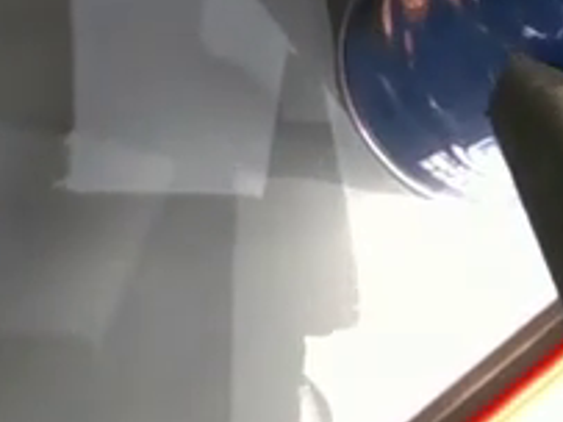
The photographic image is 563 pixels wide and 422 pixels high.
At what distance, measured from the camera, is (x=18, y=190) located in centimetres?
19.2

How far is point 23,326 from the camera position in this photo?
191 mm

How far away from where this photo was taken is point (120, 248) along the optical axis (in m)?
0.195

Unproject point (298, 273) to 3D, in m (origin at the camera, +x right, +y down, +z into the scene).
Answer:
(0.003, 0.013, 0.201)

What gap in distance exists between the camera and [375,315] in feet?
0.667

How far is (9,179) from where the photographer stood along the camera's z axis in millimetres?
192

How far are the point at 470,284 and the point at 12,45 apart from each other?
0.111 metres

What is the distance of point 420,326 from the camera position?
0.205 metres

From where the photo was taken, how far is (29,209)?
7.57 inches

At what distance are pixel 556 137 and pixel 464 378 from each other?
8.7 cm

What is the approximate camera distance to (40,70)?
7.61 inches

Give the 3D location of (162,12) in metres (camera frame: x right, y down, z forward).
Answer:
(-0.026, -0.044, 0.200)

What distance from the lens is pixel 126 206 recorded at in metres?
0.196

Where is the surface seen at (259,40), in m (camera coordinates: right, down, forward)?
(-0.005, -0.038, 0.204)
